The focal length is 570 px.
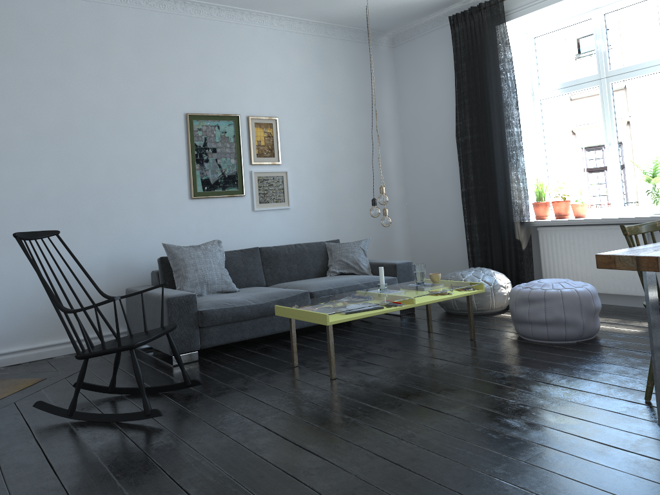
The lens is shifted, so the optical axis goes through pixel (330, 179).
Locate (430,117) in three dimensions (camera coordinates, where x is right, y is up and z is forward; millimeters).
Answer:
(1160, 720, 6571)

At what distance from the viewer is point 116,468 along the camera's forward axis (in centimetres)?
233

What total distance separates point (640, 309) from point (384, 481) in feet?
11.8

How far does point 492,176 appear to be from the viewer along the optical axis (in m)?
5.72

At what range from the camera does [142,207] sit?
506 centimetres

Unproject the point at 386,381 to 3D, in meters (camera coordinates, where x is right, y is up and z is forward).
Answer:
(0.32, -1.15, 3.23)

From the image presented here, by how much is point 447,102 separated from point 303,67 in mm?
1652

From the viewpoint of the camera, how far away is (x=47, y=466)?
2.40 m

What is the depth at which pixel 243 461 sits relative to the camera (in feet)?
7.58

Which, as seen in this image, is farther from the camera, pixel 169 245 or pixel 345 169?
pixel 345 169

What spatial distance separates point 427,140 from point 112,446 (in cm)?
486

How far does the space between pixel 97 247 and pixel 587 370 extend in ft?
12.5

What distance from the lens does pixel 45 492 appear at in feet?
7.09

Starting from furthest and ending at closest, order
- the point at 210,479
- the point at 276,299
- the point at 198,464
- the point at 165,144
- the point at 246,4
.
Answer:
the point at 246,4 → the point at 165,144 → the point at 276,299 → the point at 198,464 → the point at 210,479

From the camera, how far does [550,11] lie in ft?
17.8

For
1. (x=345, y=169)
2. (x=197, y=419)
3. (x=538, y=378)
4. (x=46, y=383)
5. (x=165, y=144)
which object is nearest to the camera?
(x=197, y=419)

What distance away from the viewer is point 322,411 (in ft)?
9.27

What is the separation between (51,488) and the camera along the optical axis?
219 centimetres

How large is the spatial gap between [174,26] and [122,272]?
2.33 meters

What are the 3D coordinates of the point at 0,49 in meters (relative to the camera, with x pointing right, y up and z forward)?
(-2.63, 1.04, 4.53)

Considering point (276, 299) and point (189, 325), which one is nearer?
point (189, 325)

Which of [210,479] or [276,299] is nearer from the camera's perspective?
[210,479]

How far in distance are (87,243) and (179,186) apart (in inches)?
37.3
